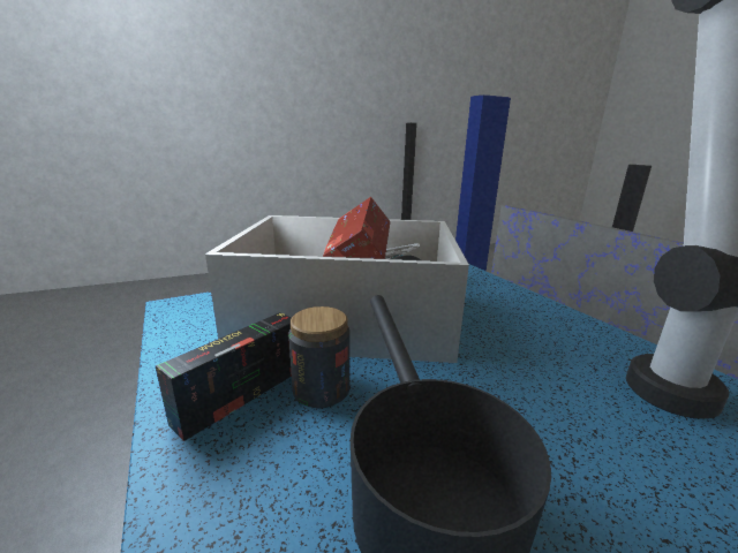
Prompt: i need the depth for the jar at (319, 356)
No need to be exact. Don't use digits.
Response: forty-six centimetres

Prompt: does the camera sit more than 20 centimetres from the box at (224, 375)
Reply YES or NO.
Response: YES

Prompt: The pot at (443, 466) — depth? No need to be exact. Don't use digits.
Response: forty centimetres

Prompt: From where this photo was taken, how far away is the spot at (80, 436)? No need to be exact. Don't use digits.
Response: one hundred thirty-three centimetres

